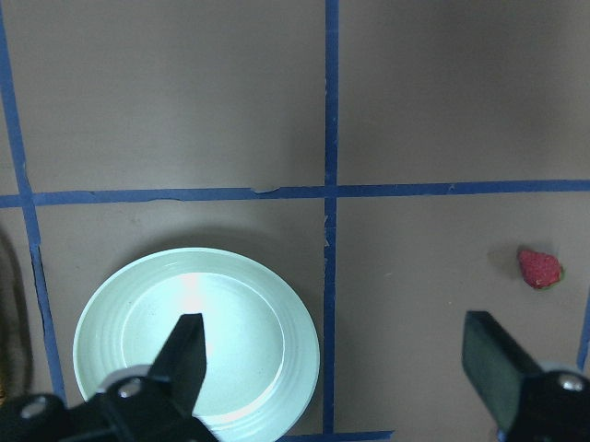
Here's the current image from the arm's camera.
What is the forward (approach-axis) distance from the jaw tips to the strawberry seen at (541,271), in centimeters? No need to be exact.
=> ~19 centimeters.
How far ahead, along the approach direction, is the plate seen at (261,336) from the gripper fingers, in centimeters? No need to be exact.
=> ~19 centimeters.
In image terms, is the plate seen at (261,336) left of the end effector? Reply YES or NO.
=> YES.
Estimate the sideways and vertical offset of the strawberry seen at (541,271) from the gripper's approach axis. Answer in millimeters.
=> Right: 179 millimeters, then down: 42 millimeters.
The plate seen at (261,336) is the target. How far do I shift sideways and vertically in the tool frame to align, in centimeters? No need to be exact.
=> Left: 5 centimeters, then down: 10 centimeters.
